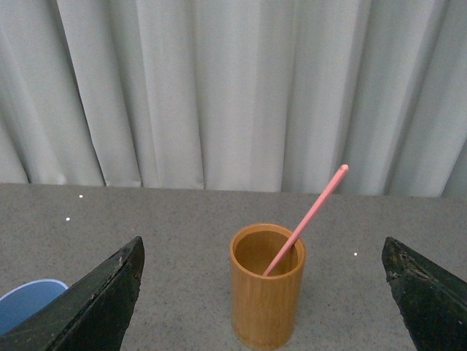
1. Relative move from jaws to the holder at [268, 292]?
Move the gripper 2.5cm to the right, 16.8cm down and 11.5cm forward.
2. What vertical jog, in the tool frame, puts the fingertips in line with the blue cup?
That's 17.6cm down, gripper frame.
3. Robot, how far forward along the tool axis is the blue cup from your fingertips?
10.9cm forward.
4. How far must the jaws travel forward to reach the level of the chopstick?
16.7cm more.
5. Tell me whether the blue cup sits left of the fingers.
Yes.
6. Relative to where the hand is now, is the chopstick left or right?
Hmm, right.
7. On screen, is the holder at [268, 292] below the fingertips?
Yes.
